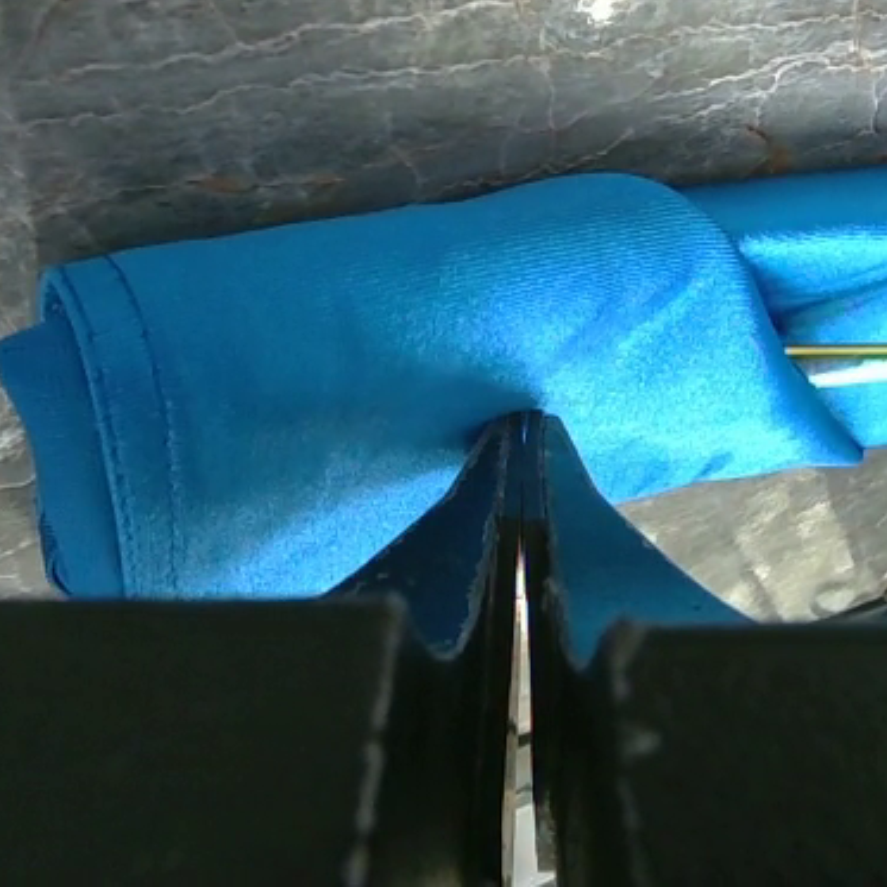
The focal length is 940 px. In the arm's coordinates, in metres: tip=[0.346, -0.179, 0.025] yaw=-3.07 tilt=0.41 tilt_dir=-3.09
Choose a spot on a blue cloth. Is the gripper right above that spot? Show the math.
Blue cloth: pixel (248, 405)
Spot straight below the gripper: (482, 355)
Offset right in the image ≈ -0.037 m
Offset up in the image ≈ 0.036 m (measured parallel to the ground, though from here the point appears below the landing spot)
Image right, in the arm's axes = (cos(yaw), sin(yaw)) = (cos(-3.07), sin(-3.07)) = (-0.997, -0.072)
Image up, in the arm's axes = (-sin(yaw), cos(yaw)) = (0.072, -0.997)
Move = offset right × image right + offset up × image up = -0.037 × (-0.997, -0.072) + 0.036 × (0.072, -0.997) = (0.039, -0.033) m
Goal = tip + move = (0.346, -0.179) + (0.039, -0.033) = (0.385, -0.212) m
Distance to move = √(0.039² + (-0.033)²) = 0.051 m
Lined up (within 0.02 m)? 0.051 ≥ 0.02, so no
